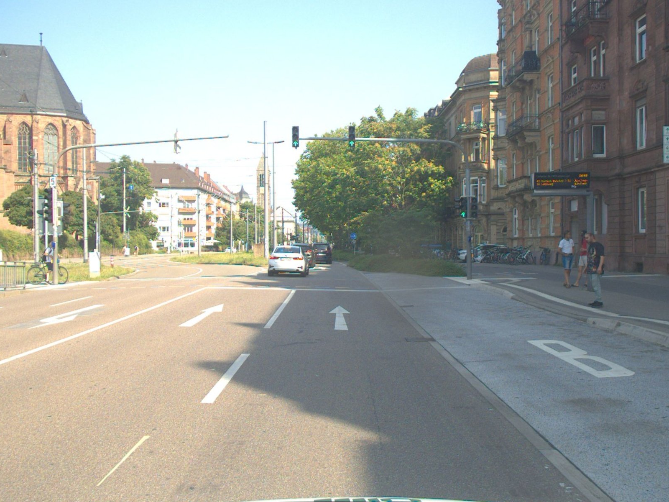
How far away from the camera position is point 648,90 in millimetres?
28494

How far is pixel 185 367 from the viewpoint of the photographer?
8.39m

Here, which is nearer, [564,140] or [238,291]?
[238,291]

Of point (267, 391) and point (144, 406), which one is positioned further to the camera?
point (267, 391)

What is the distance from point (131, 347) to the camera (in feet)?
32.4

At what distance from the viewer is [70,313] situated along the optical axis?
15.3 metres

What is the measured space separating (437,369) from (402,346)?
1.94 metres

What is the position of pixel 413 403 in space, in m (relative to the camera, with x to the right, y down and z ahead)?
(0.78, 1.44, 6.68)

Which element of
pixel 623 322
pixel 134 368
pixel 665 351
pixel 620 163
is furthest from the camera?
pixel 620 163

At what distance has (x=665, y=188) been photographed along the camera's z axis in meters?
27.1

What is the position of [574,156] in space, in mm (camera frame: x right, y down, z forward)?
(11990, -4510, 33742)

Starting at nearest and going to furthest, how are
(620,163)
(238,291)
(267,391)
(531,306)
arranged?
1. (267,391)
2. (531,306)
3. (238,291)
4. (620,163)

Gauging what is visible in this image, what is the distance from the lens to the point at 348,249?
228 ft

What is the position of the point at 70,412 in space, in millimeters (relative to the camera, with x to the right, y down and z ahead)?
(-2403, 1398, 6138)

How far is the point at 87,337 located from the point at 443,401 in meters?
6.61

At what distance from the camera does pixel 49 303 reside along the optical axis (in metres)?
18.3

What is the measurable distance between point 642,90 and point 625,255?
6.98m

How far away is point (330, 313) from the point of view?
15.1 m

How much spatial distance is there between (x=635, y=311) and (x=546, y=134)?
29293 mm

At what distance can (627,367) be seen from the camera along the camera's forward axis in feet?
26.8

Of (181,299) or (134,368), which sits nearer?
(134,368)

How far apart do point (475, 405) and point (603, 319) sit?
6.35m

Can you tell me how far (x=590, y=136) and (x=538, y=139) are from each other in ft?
36.7
